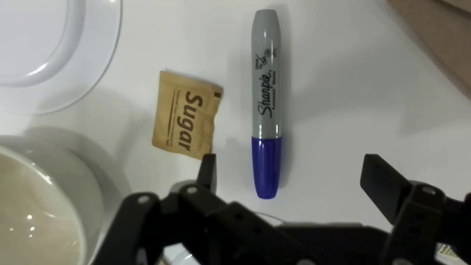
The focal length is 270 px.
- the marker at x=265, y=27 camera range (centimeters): 17
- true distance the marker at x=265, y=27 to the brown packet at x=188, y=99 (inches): 3
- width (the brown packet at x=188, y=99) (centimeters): 4
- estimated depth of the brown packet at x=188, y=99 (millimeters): 196
